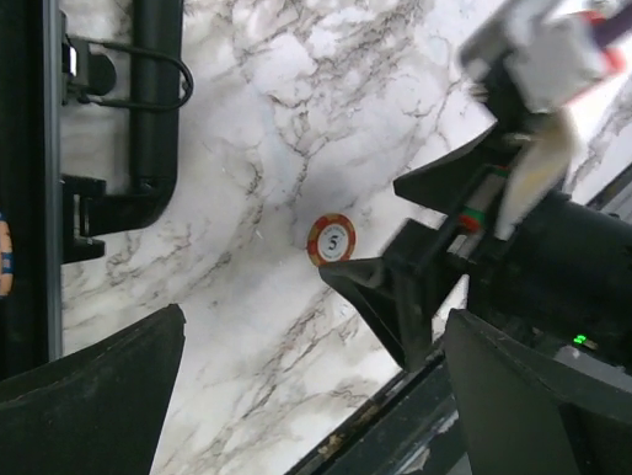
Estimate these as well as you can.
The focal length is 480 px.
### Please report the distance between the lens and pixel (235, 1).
0.267 m

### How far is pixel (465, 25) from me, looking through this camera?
0.374 m

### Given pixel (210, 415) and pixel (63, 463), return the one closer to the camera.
Pixel (63, 463)

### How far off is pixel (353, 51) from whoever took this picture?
0.318 m

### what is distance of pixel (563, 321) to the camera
0.184 m

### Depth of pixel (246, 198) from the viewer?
0.291 m

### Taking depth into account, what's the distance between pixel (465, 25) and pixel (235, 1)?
0.195 m

